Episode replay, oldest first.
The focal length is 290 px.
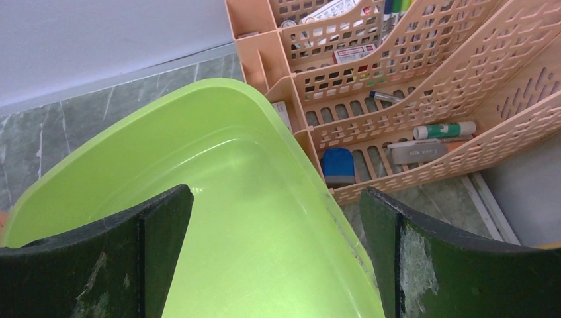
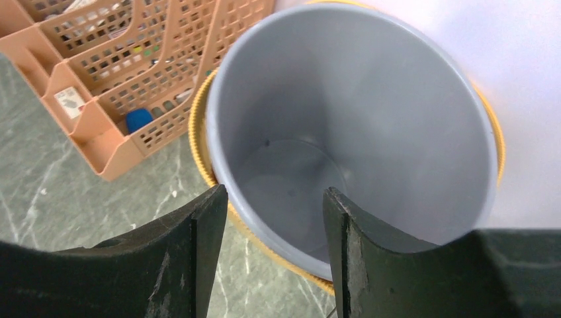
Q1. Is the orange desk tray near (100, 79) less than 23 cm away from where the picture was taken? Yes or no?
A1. No

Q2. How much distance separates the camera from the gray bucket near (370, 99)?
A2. 34.4 cm

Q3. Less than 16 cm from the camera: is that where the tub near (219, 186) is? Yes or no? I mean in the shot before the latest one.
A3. No

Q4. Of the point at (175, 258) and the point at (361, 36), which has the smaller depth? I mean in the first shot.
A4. The point at (175, 258)

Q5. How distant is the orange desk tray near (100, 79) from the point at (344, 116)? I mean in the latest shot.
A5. 42.9 cm

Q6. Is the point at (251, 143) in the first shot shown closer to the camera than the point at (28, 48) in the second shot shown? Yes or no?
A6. Yes

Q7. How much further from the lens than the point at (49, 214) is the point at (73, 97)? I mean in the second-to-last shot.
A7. 21.4 cm

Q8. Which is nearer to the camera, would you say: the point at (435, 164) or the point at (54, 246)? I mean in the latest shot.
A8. The point at (435, 164)

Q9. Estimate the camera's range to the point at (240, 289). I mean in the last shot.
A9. 45.0 cm

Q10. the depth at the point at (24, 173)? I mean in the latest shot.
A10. 44.6 cm

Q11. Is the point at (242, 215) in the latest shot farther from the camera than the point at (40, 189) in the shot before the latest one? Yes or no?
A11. No

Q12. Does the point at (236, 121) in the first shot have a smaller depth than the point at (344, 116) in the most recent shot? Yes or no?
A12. Yes

